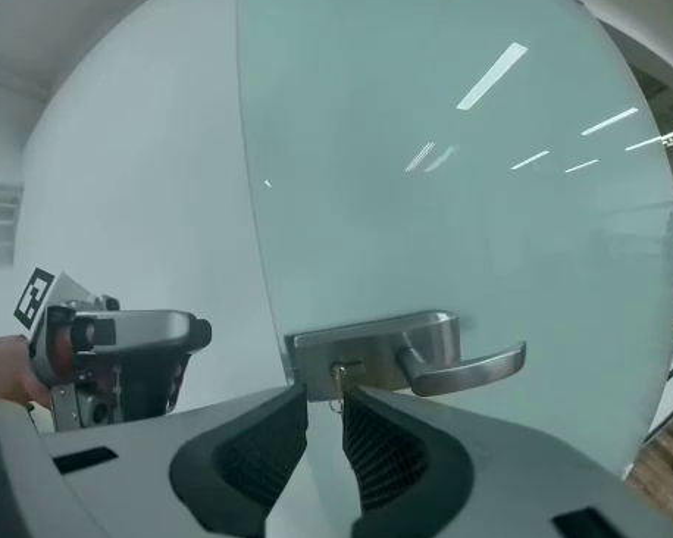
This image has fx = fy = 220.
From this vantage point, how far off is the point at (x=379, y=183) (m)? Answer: 0.206 m.
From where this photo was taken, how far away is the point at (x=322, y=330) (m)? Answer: 0.211 m.
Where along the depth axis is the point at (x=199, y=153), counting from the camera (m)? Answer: 0.218 m.
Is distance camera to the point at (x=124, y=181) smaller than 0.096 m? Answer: Nope.
